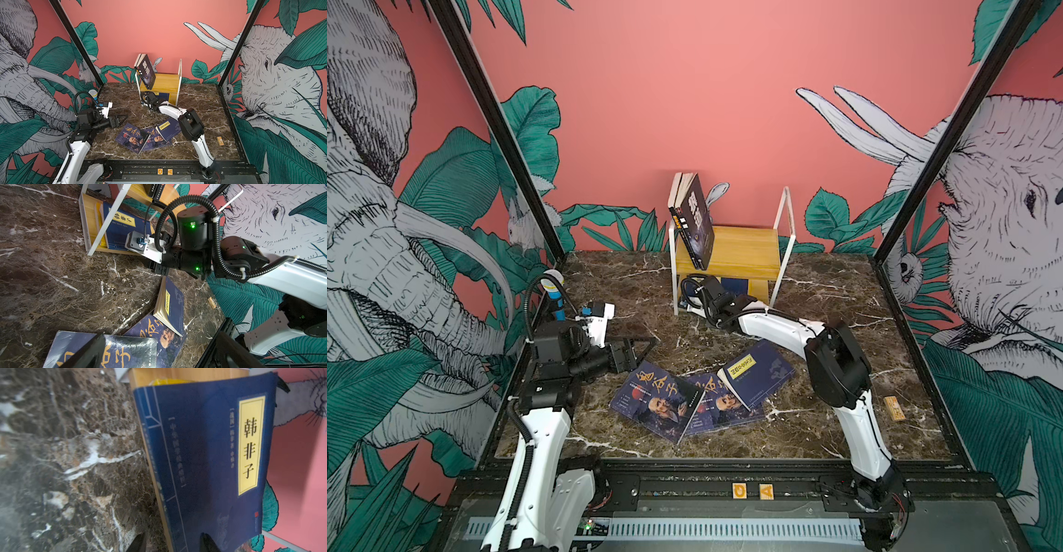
**Question:** How far ahead along the tool axis is the navy yellow-label book seen at (207, 449) from the TCP? No need to be exact. Tell me briefly.
**Answer:** About 42 mm.

**Question:** Left/right offset of the navy yellow-label book seen at (207, 449) with respect to the end effector? No need to be exact. Tell me briefly.
**Answer:** Probably 32 mm to the right.

**Question:** In the wrist cam, what up/down offset separates the end effector's pointing axis from the navy yellow-label book seen at (207, 449)? No need to be exact. Tell me briefly.
**Answer:** Moving 52 mm up aligns it.

